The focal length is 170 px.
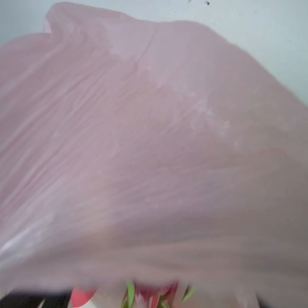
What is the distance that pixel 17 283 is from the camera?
172 millimetres

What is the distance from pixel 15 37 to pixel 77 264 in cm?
28.3

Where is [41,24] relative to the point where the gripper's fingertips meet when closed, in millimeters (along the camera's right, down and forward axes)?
(-157, -214, 148)

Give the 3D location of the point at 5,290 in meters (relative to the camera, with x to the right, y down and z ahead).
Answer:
(-0.138, 0.119, 0.172)

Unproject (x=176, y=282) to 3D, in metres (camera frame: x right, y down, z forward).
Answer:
(0.022, 0.114, 0.164)

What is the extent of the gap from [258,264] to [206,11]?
0.866 ft

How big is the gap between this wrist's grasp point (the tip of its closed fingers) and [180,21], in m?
0.247

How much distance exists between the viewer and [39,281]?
0.069 m

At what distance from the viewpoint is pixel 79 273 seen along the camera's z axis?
0.558 ft

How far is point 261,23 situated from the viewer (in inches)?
8.24

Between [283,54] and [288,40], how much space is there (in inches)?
0.79

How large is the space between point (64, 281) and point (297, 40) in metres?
0.312

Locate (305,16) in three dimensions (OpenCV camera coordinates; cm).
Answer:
(19.3, -16.4, 20.5)

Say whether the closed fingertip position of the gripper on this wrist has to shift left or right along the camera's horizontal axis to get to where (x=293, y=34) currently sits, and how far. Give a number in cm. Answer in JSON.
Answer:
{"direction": "right", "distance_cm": 16.9}

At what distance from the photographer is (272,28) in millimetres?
207

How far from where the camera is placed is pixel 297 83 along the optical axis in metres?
0.193

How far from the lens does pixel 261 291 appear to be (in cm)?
8.0

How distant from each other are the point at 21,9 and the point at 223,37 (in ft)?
0.929

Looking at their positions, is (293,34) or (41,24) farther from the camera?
(41,24)

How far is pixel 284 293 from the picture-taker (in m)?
0.066

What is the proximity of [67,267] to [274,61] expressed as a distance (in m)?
0.270

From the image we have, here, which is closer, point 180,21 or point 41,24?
point 180,21

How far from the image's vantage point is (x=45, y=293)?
7.4cm
